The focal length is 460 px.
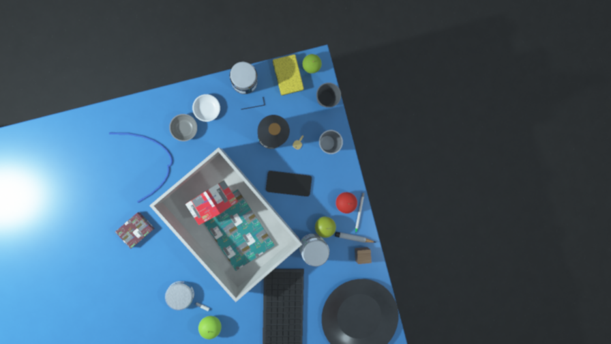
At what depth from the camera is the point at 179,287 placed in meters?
1.422

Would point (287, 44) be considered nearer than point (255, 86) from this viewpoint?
No

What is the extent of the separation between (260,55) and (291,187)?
3.145 feet

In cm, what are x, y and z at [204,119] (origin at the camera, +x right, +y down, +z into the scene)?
(-31.7, -16.6, 143.8)

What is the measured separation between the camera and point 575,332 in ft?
7.875

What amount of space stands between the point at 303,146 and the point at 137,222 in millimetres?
572

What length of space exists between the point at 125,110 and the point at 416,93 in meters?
1.419

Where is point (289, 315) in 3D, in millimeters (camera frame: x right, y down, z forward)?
(-52, 465, 1480)

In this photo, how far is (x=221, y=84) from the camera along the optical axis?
1.453 m

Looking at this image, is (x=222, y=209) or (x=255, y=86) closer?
(x=222, y=209)

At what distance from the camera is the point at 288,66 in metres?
1.444

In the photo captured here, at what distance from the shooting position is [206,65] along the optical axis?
217.2 cm

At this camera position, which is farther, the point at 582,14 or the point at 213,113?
the point at 582,14

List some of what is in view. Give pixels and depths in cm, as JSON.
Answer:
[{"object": "marker", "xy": [352, 237], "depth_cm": 149.1}, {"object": "box", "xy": [211, 203], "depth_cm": 130.6}]

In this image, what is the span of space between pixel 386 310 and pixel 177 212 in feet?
2.473

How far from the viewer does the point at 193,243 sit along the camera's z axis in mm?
1400

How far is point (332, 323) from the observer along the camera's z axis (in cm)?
150.0

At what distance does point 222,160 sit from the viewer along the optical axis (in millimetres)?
1457
